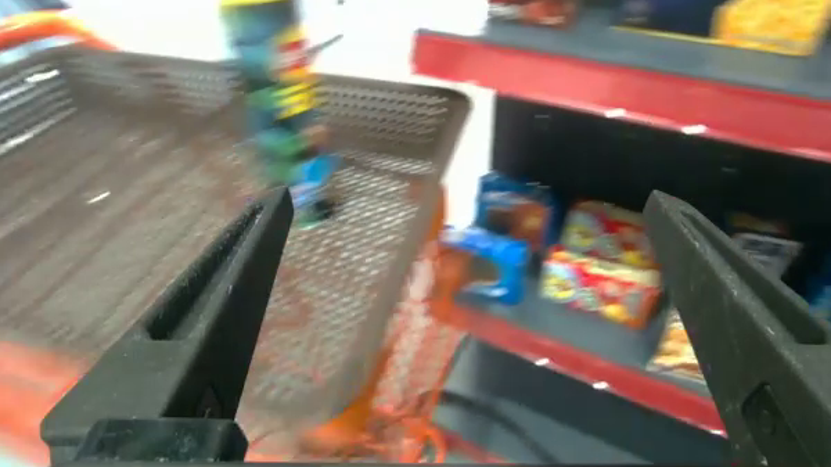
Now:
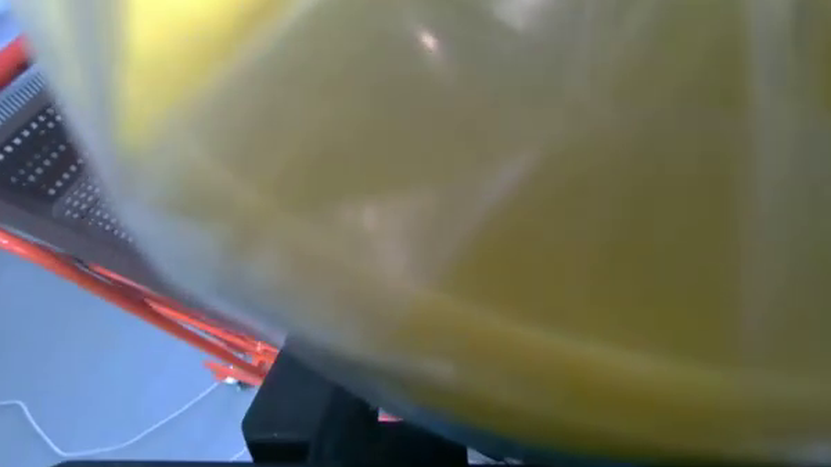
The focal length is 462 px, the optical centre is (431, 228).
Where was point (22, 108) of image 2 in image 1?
out of view
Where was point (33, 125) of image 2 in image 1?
out of view
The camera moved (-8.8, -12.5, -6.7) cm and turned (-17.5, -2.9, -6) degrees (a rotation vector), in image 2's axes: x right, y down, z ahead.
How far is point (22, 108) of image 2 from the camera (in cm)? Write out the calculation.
In image 1: out of view, so can't triangulate
Estimated depth ≈ 46.2 cm
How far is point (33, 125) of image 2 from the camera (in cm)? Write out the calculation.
In image 1: out of view, so can't triangulate
Estimated depth ≈ 46.3 cm
